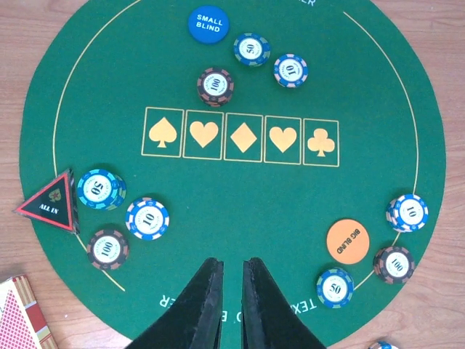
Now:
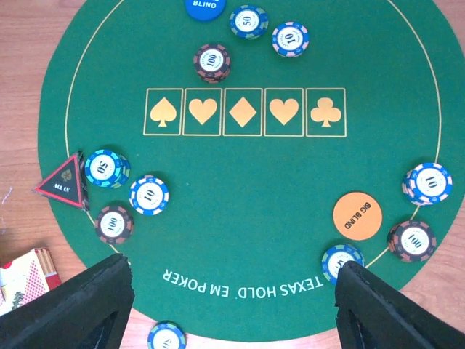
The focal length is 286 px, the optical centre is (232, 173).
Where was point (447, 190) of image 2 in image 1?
[424, 219]
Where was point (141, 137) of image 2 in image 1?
[138, 157]
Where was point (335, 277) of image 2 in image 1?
[329, 299]
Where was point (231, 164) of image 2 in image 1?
[231, 189]
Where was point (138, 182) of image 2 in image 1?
[136, 205]
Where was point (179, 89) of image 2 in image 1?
[180, 110]
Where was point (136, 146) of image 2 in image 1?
[134, 166]
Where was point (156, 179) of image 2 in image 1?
[156, 203]
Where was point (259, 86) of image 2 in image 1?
[259, 113]
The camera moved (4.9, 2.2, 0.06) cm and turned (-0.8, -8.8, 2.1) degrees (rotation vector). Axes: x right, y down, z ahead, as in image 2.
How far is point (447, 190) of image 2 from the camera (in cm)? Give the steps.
Same point in image 1: (424, 219)
Lens distortion: small
Corrected for the turn = (424, 219) rotated by (0.8, 8.8, -2.1) degrees = (497, 212)
Parallax in x = 497 - 447 = 50 px
Pixels from centre = 497 - 232 = 265 px
Depth = (focal length * move right - pixels from centre * move ahead) / parallax = (286 * 4.9 - 265 * 0.06) / 50 = (1401.4 - 15.9) / 50 = 1385.5 / 50 = 27.7 cm
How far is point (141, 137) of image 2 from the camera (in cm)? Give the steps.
Same point in image 1: (138, 157)
Lens distortion: small
Corrected for the turn = (138, 157) rotated by (0.8, 8.8, -2.1) degrees = (184, 156)
Parallax in x = 184 - 141 = 43 px
Pixels from centre = 184 - 232 = -48 px
Depth = (focal length * move right - pixels from centre * move ahead) / parallax = (286 * 4.9 - (-48) * 0.06) / 43 = (1401.4 - (-2.88)) / 43 = 1404.28 / 43 = 32.7 cm
